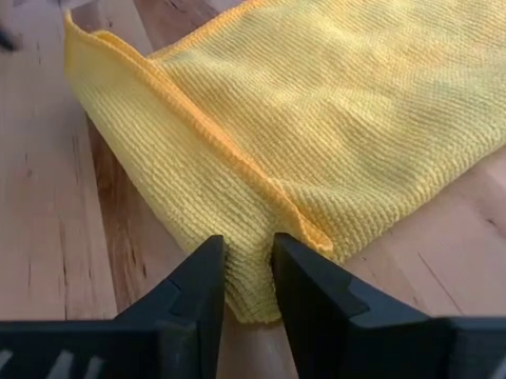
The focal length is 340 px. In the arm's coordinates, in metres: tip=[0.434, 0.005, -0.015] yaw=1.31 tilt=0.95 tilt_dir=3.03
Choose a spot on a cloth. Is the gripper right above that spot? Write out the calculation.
Cloth: at (293, 125)
Spot straight below the gripper: (253, 248)
Gap right in the image ≈ 0.018 m
Gap up in the image ≈ 0.044 m
Image right, in the arm's axes = (cos(yaw), sin(yaw)) = (cos(1.31), sin(1.31)) = (0.258, 0.966)
Image up, in the arm's axes = (-sin(yaw), cos(yaw)) = (-0.966, 0.258)
Move = gap right × image right + gap up × image up = 0.018 × (0.258, 0.966) + 0.044 × (-0.966, 0.258) = (-0.038, 0.029) m
Goal = tip + move = (0.434, 0.005) + (-0.038, 0.029) = (0.396, 0.034) m
Distance to move = √((-0.038)² + 0.029²) = 0.048 m
Lined up (within 0.02 m)? 0.048 ≥ 0.02, so no
